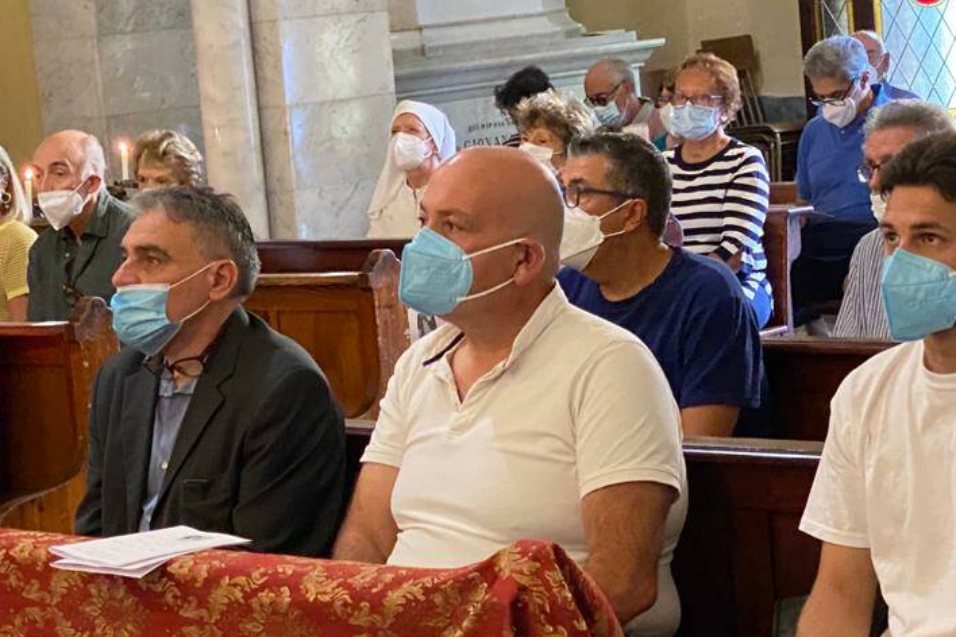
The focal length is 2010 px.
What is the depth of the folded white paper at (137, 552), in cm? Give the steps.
Edges: (53, 567), (248, 539)
Real size ≈ 24.4 cm
Apparent size = √((248 − 53)² + (567 − 539)²) = 197 px
Distance = focal length × real size / apparent size = 2010 × 24.4 / 197 = 249.0 cm
